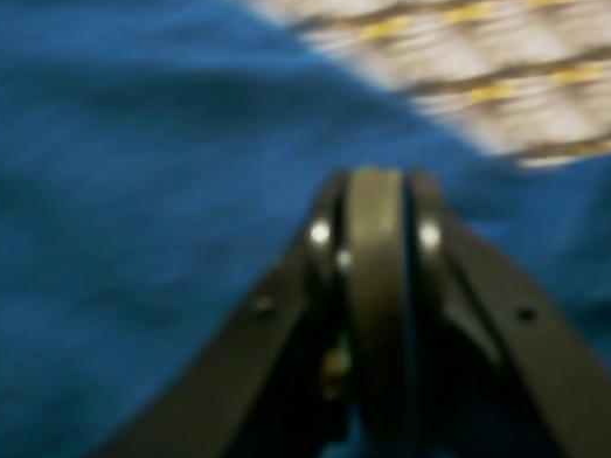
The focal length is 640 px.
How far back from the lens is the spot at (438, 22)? 0.193 metres.
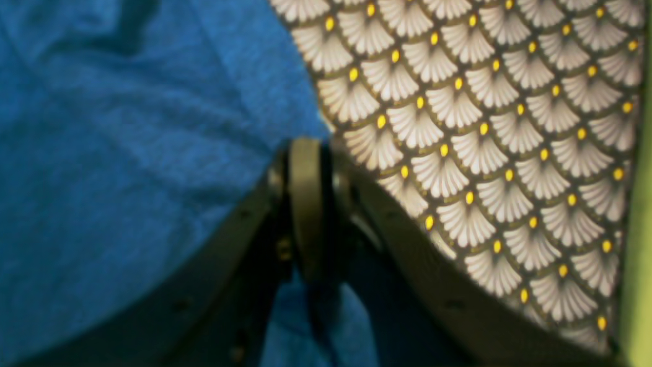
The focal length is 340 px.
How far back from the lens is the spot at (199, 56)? 0.160 metres.
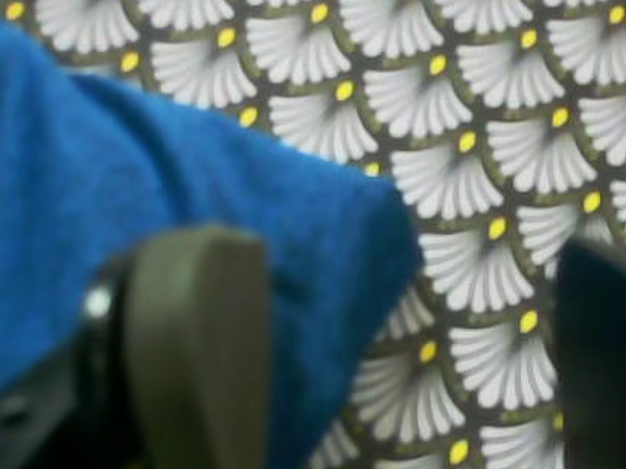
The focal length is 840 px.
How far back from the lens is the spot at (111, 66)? 0.247 metres.
